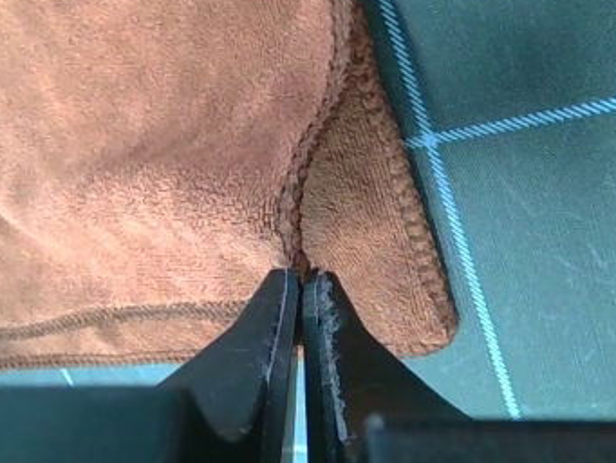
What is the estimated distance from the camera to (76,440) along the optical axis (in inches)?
1.34

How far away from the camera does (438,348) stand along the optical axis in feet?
0.68

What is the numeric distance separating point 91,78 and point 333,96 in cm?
8.5

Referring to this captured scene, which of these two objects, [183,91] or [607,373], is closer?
[607,373]

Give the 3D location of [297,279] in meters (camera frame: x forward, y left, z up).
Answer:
(0.148, 0.002, -0.010)

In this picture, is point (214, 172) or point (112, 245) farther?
point (112, 245)

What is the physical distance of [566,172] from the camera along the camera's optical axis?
16.6cm

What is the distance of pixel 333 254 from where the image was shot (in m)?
0.21

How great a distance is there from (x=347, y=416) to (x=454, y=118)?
4.43 inches

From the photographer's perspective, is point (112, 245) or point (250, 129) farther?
point (112, 245)

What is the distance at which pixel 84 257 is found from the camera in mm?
268

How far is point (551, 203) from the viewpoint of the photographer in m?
0.17

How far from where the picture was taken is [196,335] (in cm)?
26.1

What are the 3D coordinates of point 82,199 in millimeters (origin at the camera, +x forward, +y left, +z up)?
(250, 80, 11)

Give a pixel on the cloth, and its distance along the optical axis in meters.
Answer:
[308, 245], 0.214 meters

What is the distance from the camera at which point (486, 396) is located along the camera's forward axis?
21.0 cm

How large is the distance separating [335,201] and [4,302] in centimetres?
18.1

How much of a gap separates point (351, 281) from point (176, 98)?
0.07 metres
